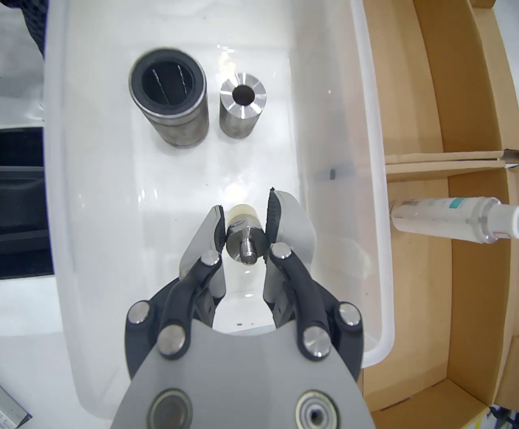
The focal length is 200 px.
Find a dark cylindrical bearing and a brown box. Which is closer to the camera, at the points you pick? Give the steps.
Dark cylindrical bearing: at (168, 85), depth: about 14.9 cm
Brown box: at (449, 112), depth: about 23.3 cm
Comparison: 14.9 < 23.3
Closer to the camera: dark cylindrical bearing
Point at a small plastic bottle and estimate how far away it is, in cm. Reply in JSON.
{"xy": [431, 221], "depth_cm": 18.1}
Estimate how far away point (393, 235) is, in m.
0.234
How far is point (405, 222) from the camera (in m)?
0.211
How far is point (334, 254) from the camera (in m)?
0.173
